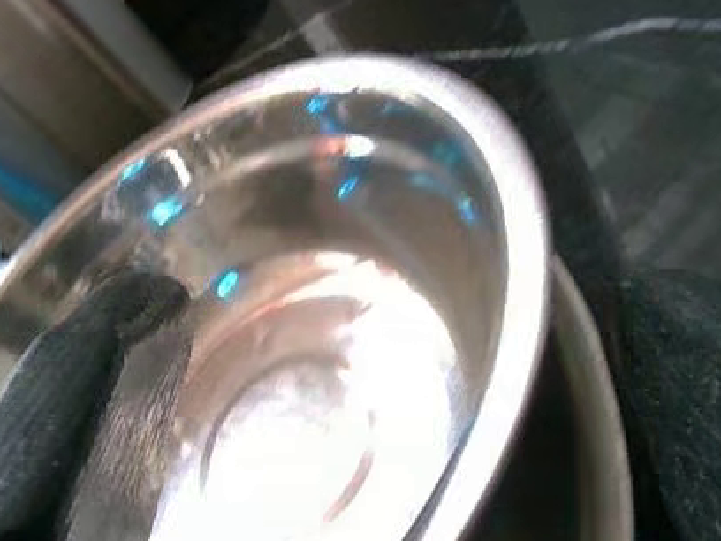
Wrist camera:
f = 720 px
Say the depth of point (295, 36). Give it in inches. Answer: Close to 10.8 inches.
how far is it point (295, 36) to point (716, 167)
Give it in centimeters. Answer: Around 17.3 centimeters.
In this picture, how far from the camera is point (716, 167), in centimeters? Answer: I'd estimate 15.2 centimeters.
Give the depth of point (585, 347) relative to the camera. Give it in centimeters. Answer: The camera is 11.5 centimeters from point (585, 347).
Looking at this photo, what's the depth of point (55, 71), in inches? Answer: Close to 9.5 inches.
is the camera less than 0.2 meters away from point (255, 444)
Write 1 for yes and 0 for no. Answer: 1
